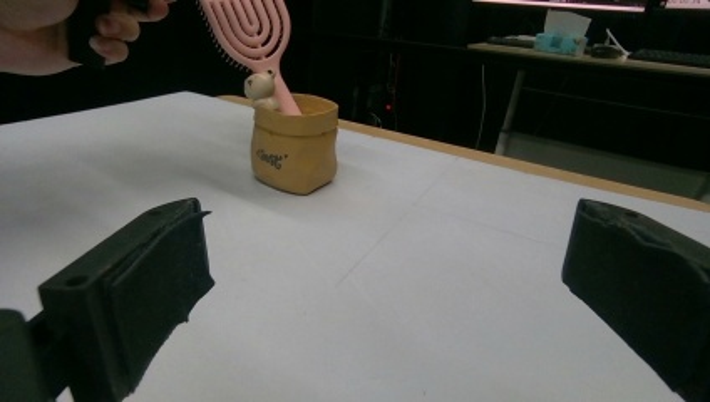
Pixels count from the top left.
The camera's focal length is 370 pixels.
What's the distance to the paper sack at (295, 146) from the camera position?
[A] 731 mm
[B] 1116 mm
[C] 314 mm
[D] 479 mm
[C]
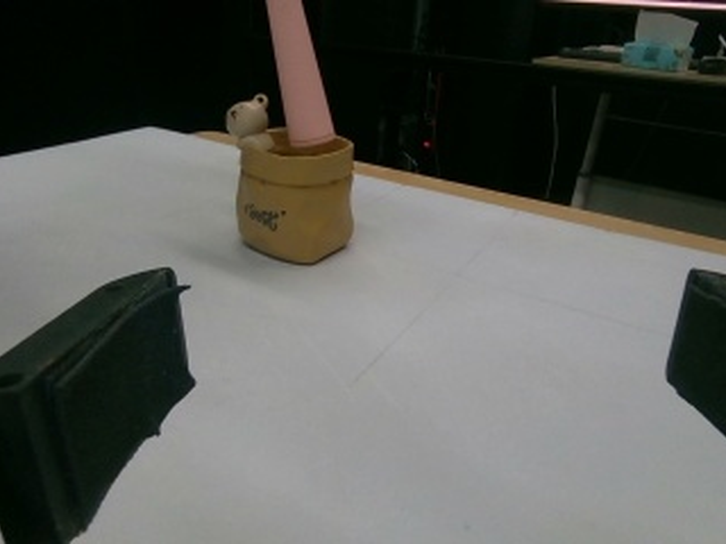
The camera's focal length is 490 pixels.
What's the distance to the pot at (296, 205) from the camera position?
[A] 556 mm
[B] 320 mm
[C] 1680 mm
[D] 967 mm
[B]
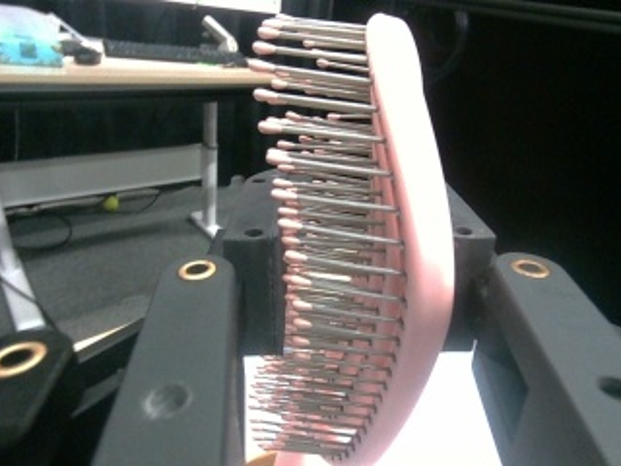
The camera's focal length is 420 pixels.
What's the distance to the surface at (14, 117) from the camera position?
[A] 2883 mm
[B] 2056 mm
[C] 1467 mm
[C]
